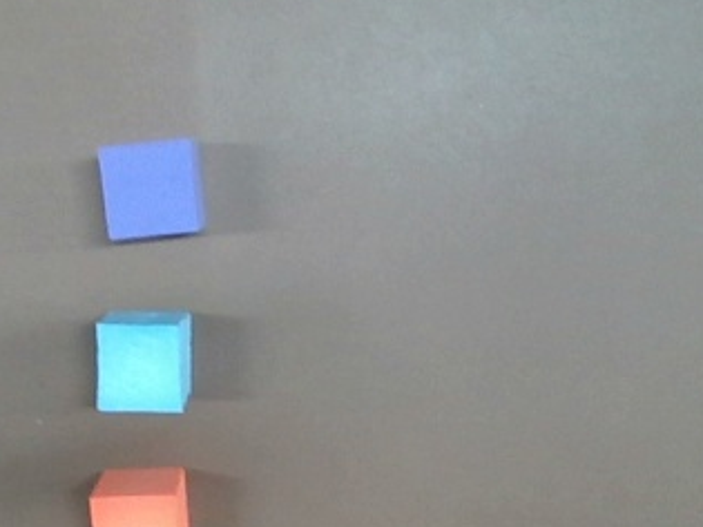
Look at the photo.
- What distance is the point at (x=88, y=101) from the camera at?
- 60.7 centimeters
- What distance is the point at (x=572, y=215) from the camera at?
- 64.2 centimeters
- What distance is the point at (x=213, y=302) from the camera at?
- 63.0 centimeters
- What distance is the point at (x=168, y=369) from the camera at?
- 56.5 centimeters
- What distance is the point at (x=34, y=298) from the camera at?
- 61.9 centimeters
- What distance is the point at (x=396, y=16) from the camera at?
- 61.7 centimeters
